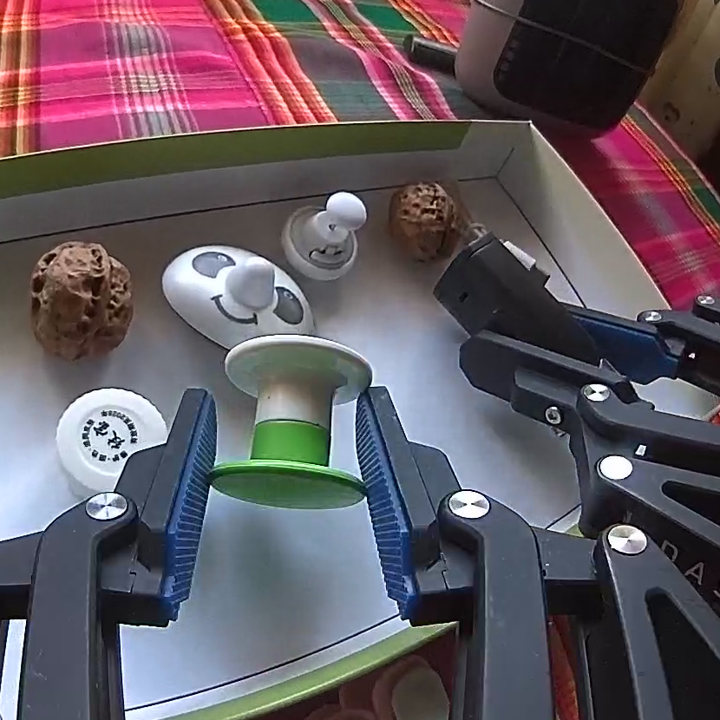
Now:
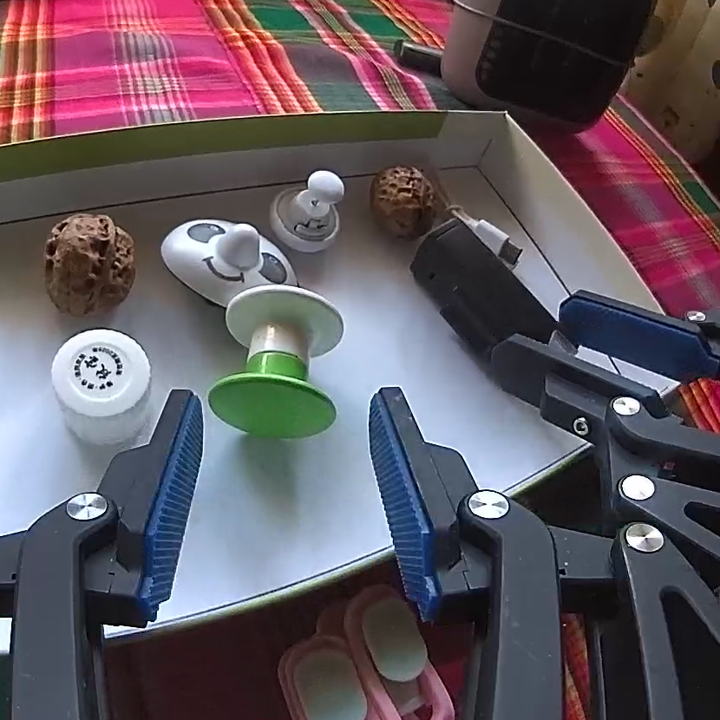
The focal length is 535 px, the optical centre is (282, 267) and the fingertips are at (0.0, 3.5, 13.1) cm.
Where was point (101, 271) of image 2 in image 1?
[96, 312]
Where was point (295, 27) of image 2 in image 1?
[299, 19]
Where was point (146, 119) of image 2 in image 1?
[141, 124]
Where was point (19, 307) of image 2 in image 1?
[1, 347]
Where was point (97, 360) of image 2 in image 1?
[108, 426]
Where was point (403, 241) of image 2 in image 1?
[425, 266]
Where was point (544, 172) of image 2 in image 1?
[567, 184]
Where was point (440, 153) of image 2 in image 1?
[460, 164]
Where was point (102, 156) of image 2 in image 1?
[94, 172]
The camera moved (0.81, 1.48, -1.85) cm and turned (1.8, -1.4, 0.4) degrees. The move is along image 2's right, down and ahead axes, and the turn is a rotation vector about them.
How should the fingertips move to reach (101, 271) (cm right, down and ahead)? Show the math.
Match in image 1: (96, 312)
Lens distortion: small
Corrected for the turn = (96, 312) rotated by (-1.8, 1.4, -0.4) degrees = (110, 330)
Disparity in y = 330 - 271 = 59 px
Pixels from centre = 330 - 267 = 63 px
Depth = (focal length * move down - pixels from centre * move ahead) / disparity = (535 * 1.48 - 63 * (-1.85)) / 59 = (791.8 - (-116.55)) / 59 = 908.35 / 59 = 15.4 cm
Right of the camera ≈ -5.4 cm
Down from the camera ≈ 0.1 cm
From the fingertips = (right, down, depth) - fingertips = (-5.4, 0.1, 15.4) - (0.0, 3.5, 13.1) = (-5.4, -3.4, 2.3) cm
If I closed now, would that point be between the fingertips? no
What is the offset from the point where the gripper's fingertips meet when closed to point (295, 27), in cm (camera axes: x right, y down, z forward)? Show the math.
Match in image 1: (299, 19)
Lens distortion: large, but it has little effect on this depth
Corrected for the turn = (299, 19) rotated by (-1.8, 1.4, -0.4) degrees = (310, 39)
Disparity in x = 310 - 295 = 15 px
Pixels from centre = 310 - 282 = 28 px
Depth = (focal length * move right - pixels from centre * move ahead) / disparity = (535 * 0.81 - 28 * (-1.85)) / 15 = (433.35 - (-51.8)) / 15 = 485.15 / 15 = 32.3 cm
Right of the camera ≈ 0.8 cm
Down from the camera ≈ -15.6 cm
From the fingertips = (right, down, depth) - fingertips = (0.8, -15.6, 32.3) - (0.0, 3.5, 13.1) = (0.8, -19.1, 19.2) cm
If I closed now, would that point be between the fingertips? no
